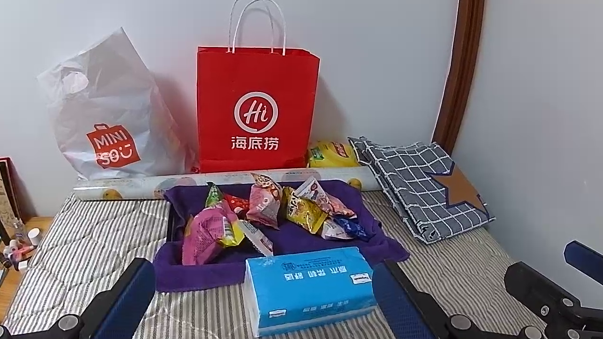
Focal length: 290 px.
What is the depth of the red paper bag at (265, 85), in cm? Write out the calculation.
Actual size: about 22.5 cm
Opposite edges: (196, 85), (316, 85)
Size in the image = 316 - 196 = 120 px
Depth = focal length * actual size / size in the image = 290 * 22.5 / 120 = 54.4 cm
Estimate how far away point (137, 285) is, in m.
0.090
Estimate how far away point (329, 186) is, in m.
0.569
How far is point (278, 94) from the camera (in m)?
0.535
